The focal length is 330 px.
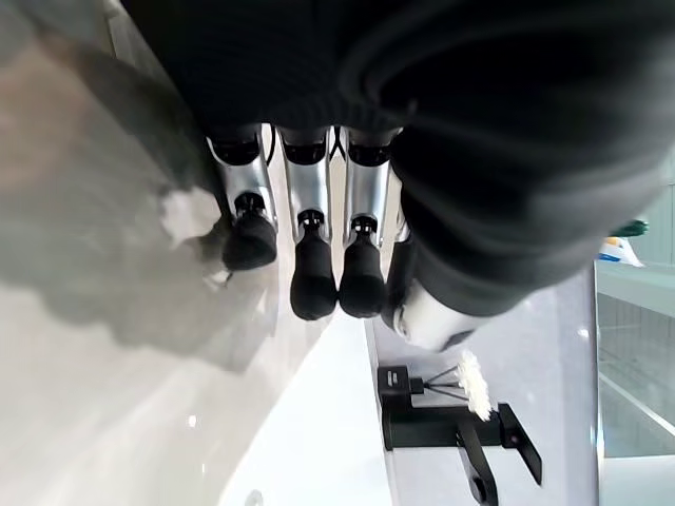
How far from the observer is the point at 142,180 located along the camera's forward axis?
8.4 centimetres

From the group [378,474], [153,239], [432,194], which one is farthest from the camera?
[378,474]

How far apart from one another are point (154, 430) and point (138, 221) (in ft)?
0.174

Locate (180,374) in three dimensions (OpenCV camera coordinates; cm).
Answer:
(-4.9, 3.0, 9.8)

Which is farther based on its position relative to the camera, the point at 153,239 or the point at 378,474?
the point at 378,474

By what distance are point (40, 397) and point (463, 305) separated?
0.099 metres

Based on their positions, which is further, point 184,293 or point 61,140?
point 184,293

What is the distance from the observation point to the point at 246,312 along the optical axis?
13.4cm

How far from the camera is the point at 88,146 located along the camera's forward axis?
0.069m

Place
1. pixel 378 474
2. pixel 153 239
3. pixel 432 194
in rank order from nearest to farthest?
pixel 432 194
pixel 153 239
pixel 378 474

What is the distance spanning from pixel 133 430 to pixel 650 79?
105mm

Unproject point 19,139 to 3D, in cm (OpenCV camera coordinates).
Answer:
(-5.6, -2.3, 5.6)

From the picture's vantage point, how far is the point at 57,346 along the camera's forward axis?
69mm

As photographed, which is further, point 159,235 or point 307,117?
point 159,235

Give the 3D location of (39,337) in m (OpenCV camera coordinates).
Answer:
(-0.060, 0.013, 0.065)

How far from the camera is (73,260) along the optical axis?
0.070 metres

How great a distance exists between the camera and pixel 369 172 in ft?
0.378

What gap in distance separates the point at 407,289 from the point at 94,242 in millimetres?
89

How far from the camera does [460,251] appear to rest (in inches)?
2.64

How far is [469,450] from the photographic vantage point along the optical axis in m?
0.384

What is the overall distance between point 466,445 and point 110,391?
407 mm

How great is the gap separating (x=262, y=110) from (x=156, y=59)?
21 millimetres

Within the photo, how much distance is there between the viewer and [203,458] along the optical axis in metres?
0.111
